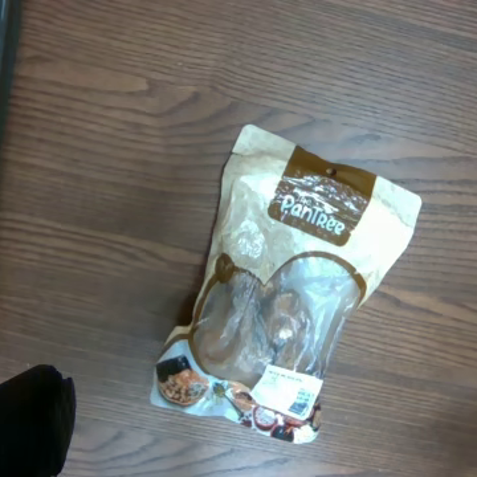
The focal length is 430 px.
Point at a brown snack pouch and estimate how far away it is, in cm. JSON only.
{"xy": [316, 219], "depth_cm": 33.3}
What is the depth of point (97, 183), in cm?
33.6
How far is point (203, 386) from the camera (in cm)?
33.0
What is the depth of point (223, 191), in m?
0.335
